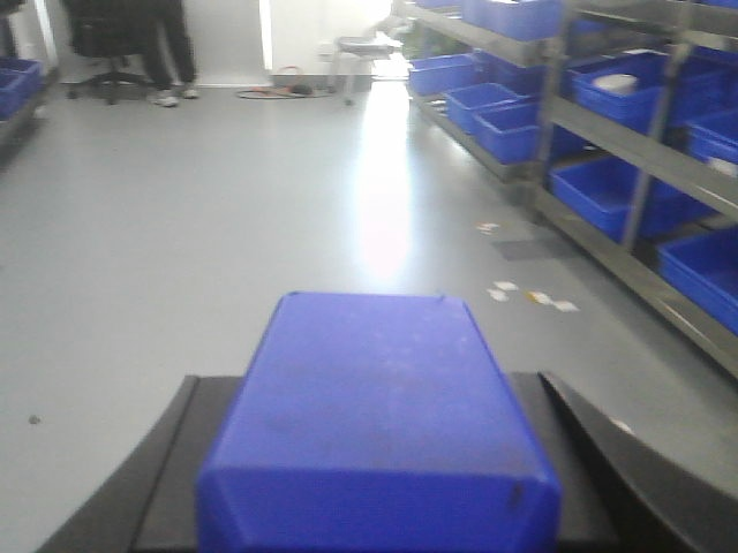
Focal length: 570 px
viewer distance to the spot at pixel column 368, row 471 = 0.07 metres.
camera depth of the spot at pixel column 413, row 181 = 2.93 metres.
the spot at pixel column 707, row 485 distance to camera = 0.08 metres.
farther one between the spot at pixel column 555, row 137 and the spot at pixel column 341, row 377 = The spot at pixel column 555, row 137.
distance camera to the spot at pixel column 7, row 167 = 2.85 metres.
